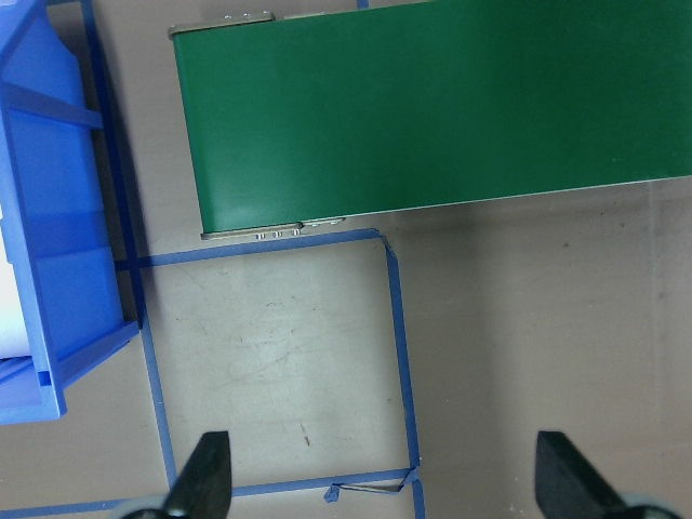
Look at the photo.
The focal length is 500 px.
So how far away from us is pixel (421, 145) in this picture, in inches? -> 15.0 in from the camera.
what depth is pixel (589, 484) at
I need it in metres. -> Looks like 0.115 m.
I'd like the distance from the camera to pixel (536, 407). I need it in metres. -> About 0.483 m from the camera.
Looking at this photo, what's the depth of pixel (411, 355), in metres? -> The camera is 0.477 m from pixel (411, 355).
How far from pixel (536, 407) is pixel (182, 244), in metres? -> Best guess: 0.370 m.
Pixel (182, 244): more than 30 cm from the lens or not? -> Yes
